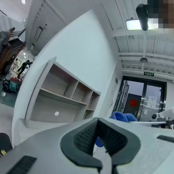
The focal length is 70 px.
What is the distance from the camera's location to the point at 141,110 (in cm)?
191.4

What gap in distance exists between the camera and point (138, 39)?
1.18 meters

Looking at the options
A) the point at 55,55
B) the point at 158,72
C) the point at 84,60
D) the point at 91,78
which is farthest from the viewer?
the point at 158,72

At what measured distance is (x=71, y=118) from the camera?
0.89 meters

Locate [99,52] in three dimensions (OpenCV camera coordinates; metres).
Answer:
(0.202, -0.625, 1.076)

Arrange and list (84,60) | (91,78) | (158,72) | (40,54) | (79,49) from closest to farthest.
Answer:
(40,54) < (79,49) < (84,60) < (91,78) < (158,72)

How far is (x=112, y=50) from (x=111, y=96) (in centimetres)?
143.2

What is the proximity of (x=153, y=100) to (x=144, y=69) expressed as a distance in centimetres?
127.0

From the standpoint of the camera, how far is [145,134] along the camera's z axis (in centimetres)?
3.7

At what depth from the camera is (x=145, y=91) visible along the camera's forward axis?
2045 mm

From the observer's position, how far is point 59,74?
0.67 meters

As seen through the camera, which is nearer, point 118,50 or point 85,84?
point 85,84

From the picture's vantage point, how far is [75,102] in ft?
2.92

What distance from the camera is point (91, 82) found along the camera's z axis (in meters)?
1.08

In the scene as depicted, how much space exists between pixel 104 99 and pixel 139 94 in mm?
1745

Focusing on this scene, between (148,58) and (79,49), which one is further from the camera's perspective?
(148,58)

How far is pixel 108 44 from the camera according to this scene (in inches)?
50.41

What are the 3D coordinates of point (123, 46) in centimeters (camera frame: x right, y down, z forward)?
(107.8, -125.1, 162.6)

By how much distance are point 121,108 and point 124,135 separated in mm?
2909

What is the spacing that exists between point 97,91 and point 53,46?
0.83 metres

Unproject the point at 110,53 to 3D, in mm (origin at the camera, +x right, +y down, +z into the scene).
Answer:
(544, -817, 1408)

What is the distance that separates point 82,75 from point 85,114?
675 millimetres

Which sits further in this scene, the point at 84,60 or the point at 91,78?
the point at 91,78
